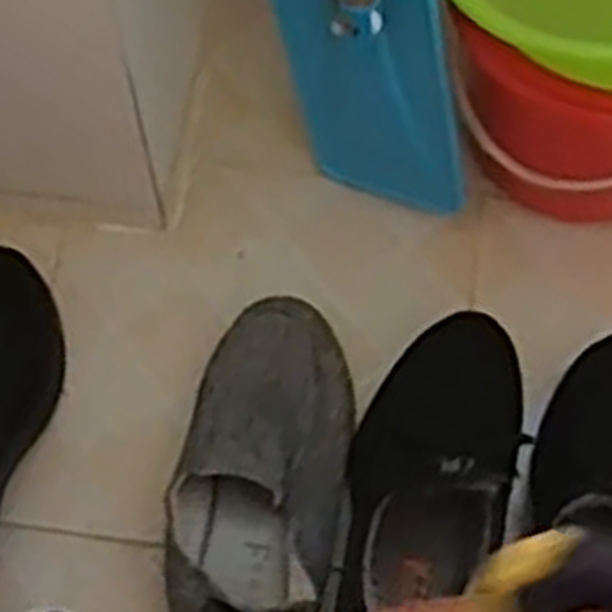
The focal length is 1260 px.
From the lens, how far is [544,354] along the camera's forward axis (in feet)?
2.82

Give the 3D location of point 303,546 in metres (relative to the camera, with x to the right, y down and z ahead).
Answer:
(-0.002, 0.151, 0.782)

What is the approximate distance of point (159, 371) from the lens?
85.9 cm

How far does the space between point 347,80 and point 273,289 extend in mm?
163

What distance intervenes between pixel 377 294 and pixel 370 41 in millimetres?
193

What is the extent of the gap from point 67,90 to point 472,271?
307mm

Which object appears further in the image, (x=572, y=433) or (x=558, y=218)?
(x=558, y=218)

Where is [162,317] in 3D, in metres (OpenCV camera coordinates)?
(-0.100, 0.008, 0.879)

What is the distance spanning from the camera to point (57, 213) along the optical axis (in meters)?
0.93

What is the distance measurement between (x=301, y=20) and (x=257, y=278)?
18.9 centimetres

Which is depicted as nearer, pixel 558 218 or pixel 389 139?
pixel 389 139

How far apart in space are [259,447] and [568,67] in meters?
0.30

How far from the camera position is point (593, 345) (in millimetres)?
828

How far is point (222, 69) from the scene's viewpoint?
0.97m

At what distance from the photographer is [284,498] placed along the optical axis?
79.1 centimetres

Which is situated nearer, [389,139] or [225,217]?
[389,139]

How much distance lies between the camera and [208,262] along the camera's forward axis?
90.2cm

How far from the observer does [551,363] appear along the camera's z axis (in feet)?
2.80

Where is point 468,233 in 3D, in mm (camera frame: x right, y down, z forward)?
(118, -53, 916)

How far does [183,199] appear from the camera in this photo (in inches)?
36.60

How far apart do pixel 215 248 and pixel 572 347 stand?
0.26m
